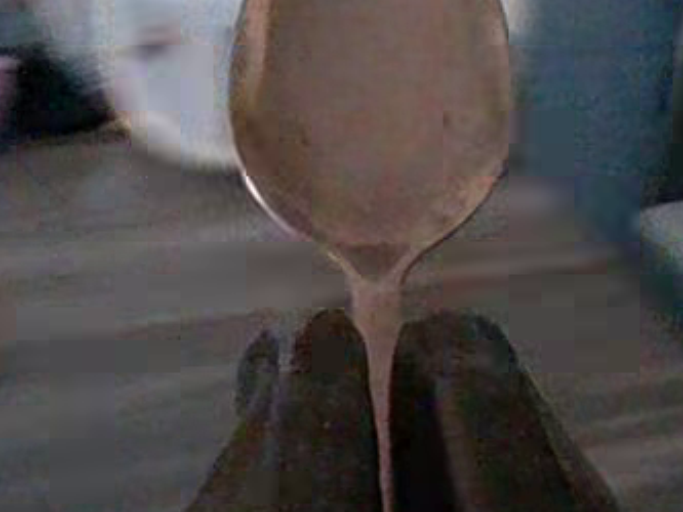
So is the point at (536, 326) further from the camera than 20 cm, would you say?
Yes
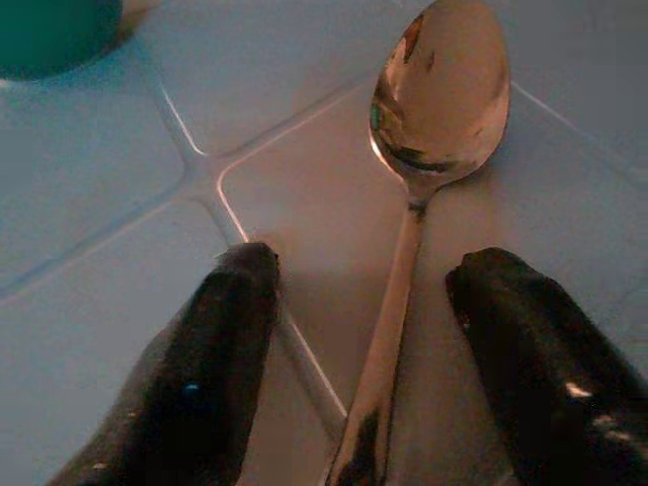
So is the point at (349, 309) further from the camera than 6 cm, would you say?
Yes
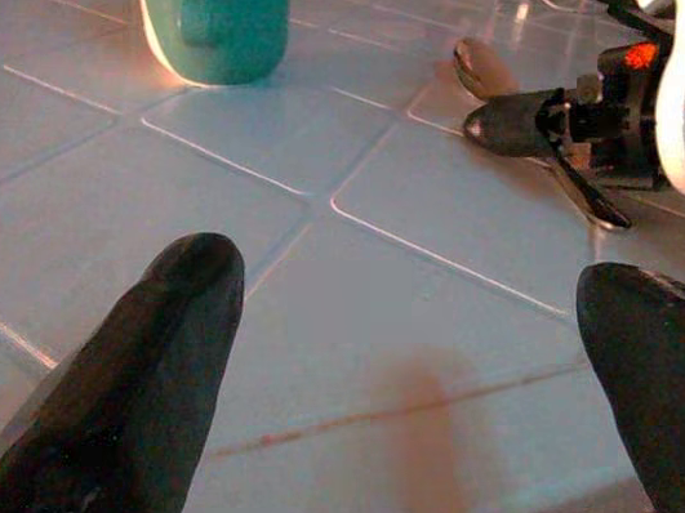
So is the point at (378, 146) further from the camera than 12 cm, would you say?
Yes
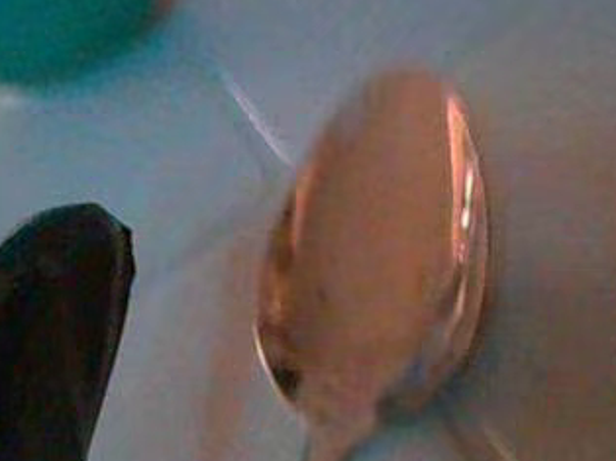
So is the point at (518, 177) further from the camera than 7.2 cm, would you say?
Yes
